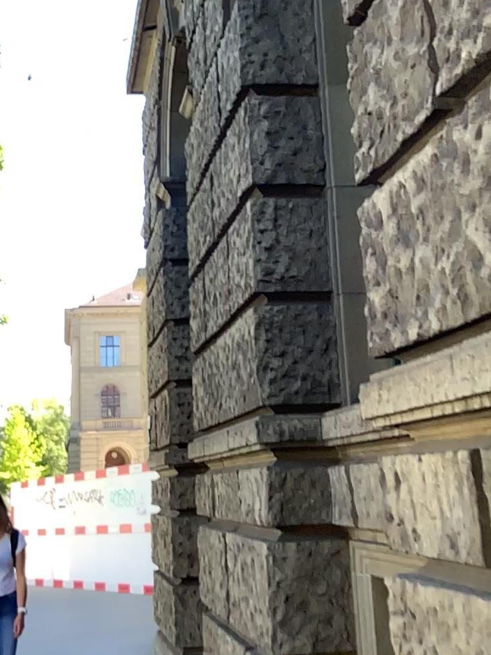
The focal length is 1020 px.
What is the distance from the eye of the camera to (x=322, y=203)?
4.75 meters

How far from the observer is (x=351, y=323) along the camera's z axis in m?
4.53

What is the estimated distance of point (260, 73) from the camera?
4.79 meters

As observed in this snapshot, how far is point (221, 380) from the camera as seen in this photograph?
488 cm

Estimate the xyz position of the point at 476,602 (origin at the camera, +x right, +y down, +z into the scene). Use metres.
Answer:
(0.48, 0.57, 2.19)

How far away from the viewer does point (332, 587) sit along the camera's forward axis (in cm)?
450

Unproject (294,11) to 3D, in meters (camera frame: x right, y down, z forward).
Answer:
(0.24, -1.54, 4.87)

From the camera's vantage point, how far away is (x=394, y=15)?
8.44ft

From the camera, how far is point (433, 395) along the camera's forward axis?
238 centimetres

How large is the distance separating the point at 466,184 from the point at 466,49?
286mm

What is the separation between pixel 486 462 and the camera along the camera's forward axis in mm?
2135

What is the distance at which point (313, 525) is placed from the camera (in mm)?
4462

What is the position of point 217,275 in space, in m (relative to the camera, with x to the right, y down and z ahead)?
(-0.14, -0.25, 4.94)
